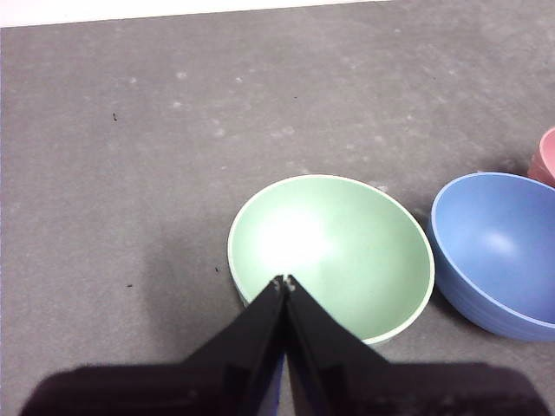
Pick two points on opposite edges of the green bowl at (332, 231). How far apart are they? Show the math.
Actual size ~ 14.8 cm
Edge pixels: (234, 219), (432, 285)
Size in the image = sqrt((432 - 234)**2 + (285 - 219)**2) = 209 px
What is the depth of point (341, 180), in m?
0.339
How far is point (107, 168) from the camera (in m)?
0.436
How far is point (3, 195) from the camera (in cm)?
40.1
